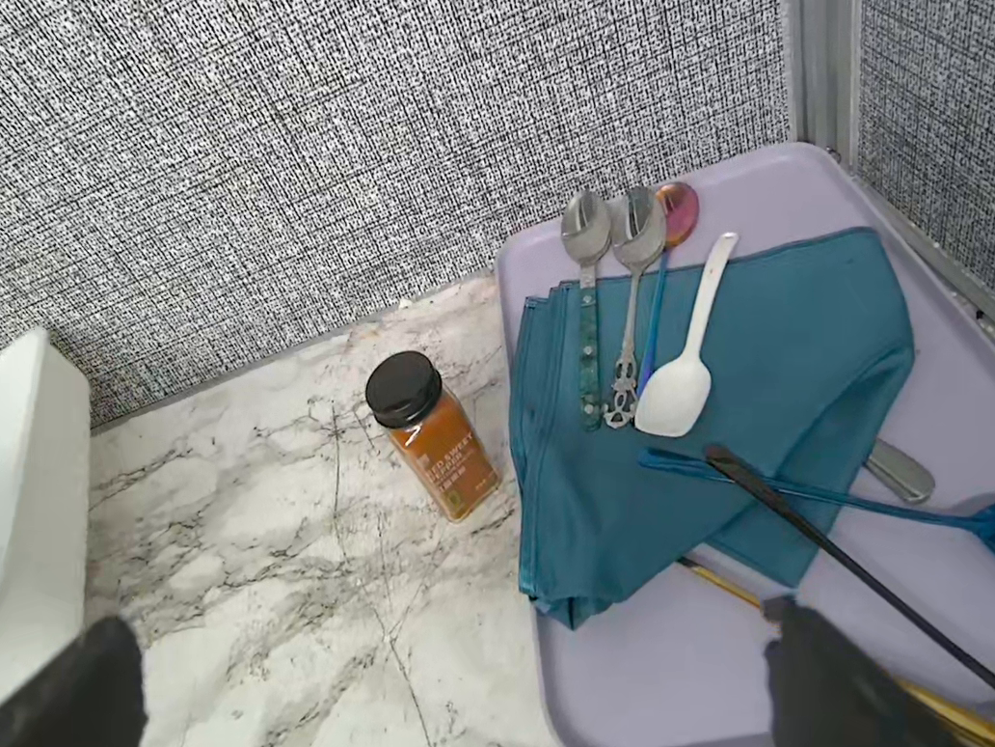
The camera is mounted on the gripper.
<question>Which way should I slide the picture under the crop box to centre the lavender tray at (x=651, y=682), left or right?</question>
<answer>left</answer>
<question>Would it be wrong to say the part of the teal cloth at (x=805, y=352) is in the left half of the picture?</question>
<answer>yes</answer>
